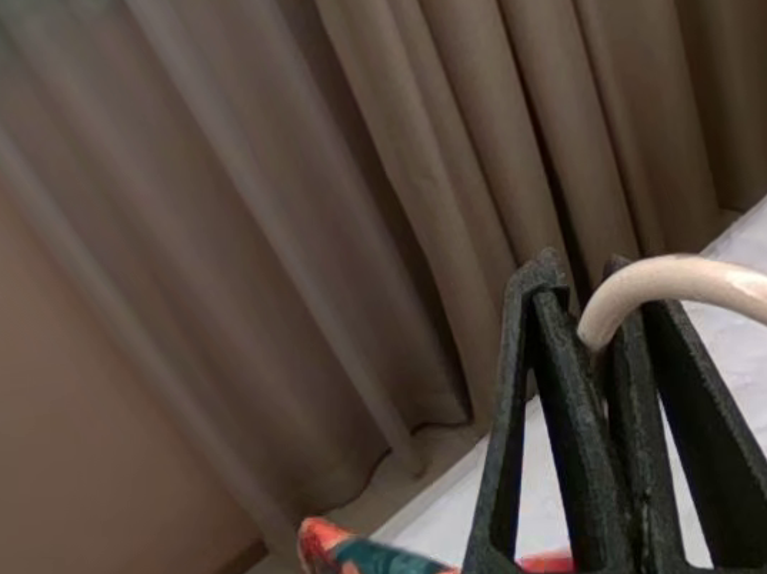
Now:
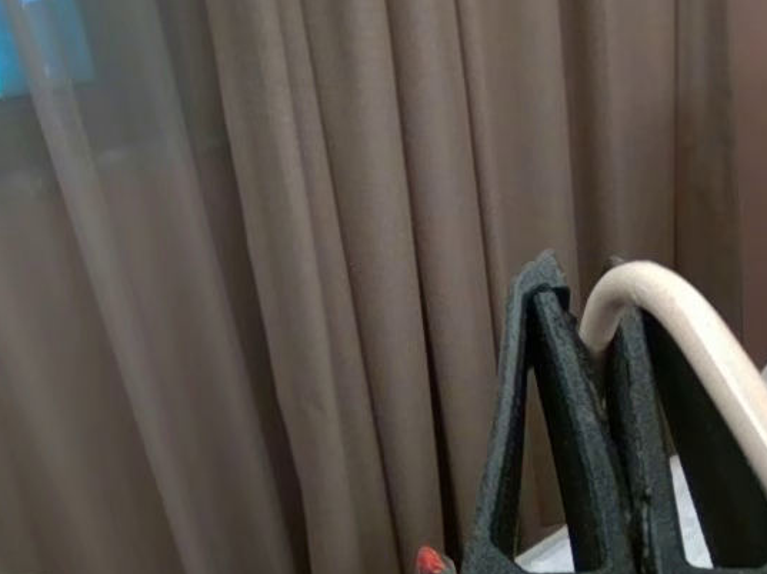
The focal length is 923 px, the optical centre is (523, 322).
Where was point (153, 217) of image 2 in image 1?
[224, 13]
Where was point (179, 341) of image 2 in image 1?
[280, 138]
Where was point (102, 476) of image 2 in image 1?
[241, 280]
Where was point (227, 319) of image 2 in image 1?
[321, 106]
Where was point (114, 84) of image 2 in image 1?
out of view
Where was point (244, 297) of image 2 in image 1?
[333, 81]
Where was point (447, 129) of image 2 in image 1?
out of view
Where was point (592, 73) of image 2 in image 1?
out of view
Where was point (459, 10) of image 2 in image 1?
out of view
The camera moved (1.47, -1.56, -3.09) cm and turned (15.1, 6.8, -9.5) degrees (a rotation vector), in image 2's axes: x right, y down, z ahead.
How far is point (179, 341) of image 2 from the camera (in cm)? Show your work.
Match in image 1: (280, 138)
Lens distortion: small
Without the rotation = (280, 138) rotated by (-15.1, -6.8, 9.5) degrees = (180, 333)
Disparity in y = 333 - 341 = -8 px, too small to triangulate
Depth: about 157.9 cm
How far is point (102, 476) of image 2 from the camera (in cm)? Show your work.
Match in image 1: (241, 280)
Lens distortion: small
Without the rotation = (241, 280) rotated by (-15.1, -6.8, 9.5) degrees = (101, 470)
Disparity in y = 470 - 476 = -6 px, too small to triangulate
Depth: about 157.7 cm
